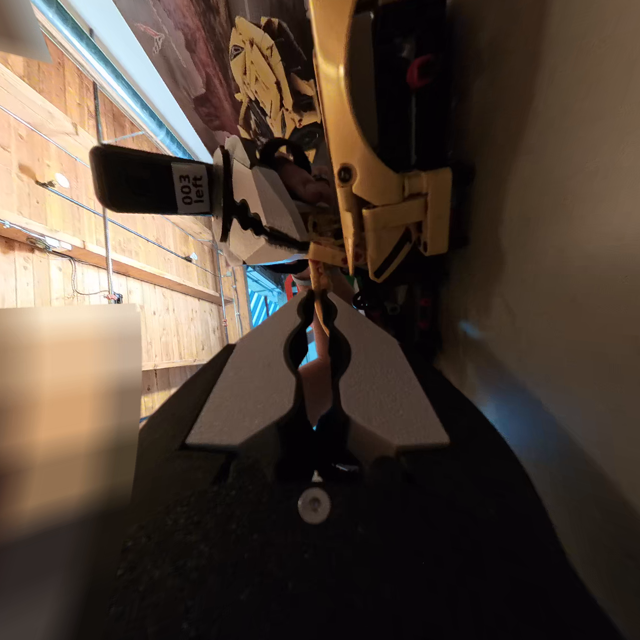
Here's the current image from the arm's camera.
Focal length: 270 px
Seen from the camera, the surface at (122, 69) lies at a depth of 338 cm.
From where the picture was taken, the surface at (60, 167) is about 283 cm away.
The direct distance between the surface at (122, 69) and the surface at (354, 428) works out to 522 cm.
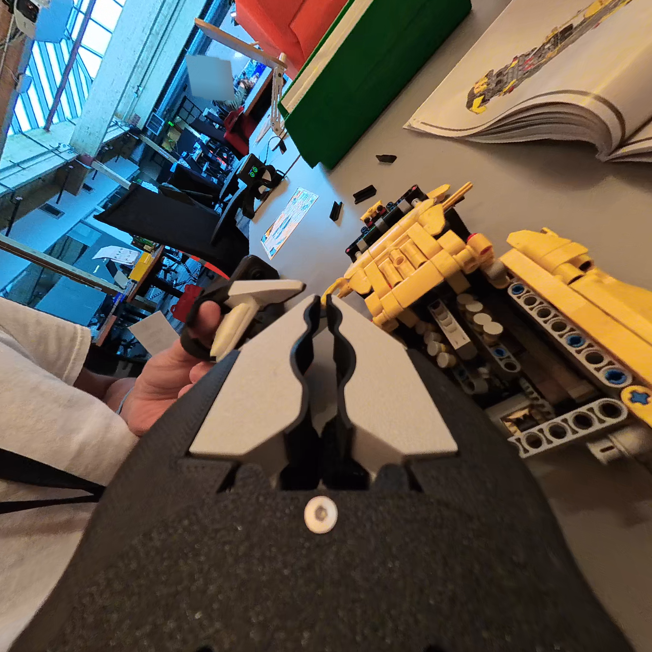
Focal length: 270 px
Seen from the camera, the surface at (208, 185) lies at a depth of 332 cm.
From where the picture was taken, the surface at (402, 381) is about 8 cm away.
The direct distance between the surface at (439, 458) and the surface at (418, 14) works out to 52 cm.
